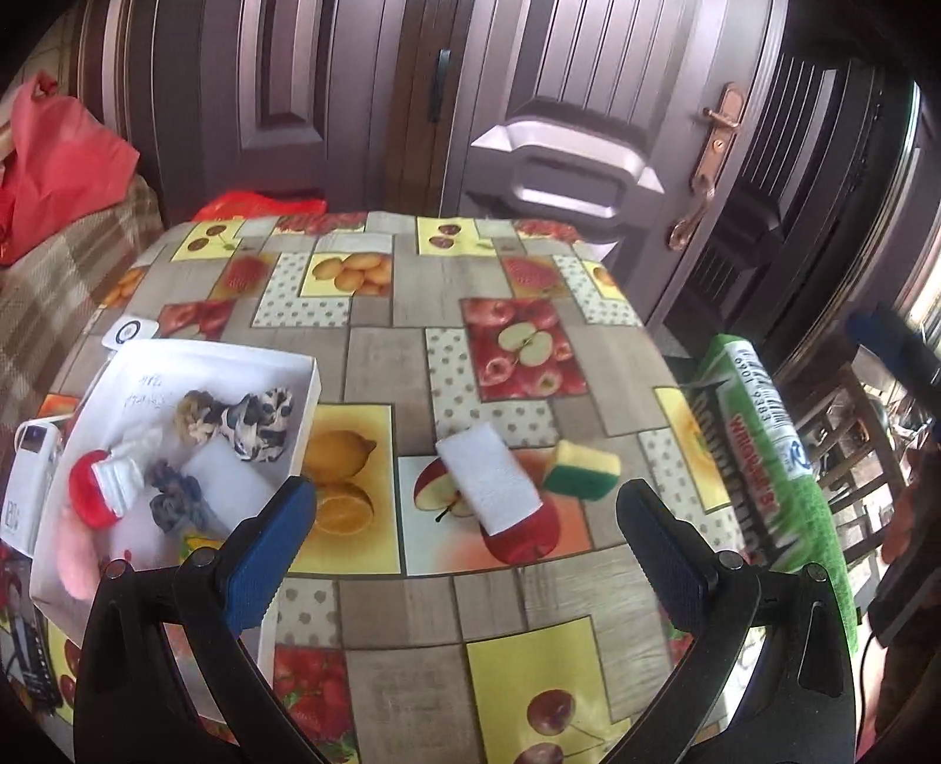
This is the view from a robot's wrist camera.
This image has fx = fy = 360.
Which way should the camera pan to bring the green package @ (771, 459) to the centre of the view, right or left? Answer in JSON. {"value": "right"}
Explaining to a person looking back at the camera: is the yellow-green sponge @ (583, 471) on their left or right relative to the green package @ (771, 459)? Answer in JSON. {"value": "right"}
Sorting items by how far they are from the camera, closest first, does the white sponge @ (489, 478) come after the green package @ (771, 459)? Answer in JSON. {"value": "no"}
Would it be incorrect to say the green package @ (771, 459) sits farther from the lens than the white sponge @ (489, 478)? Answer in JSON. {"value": "no"}
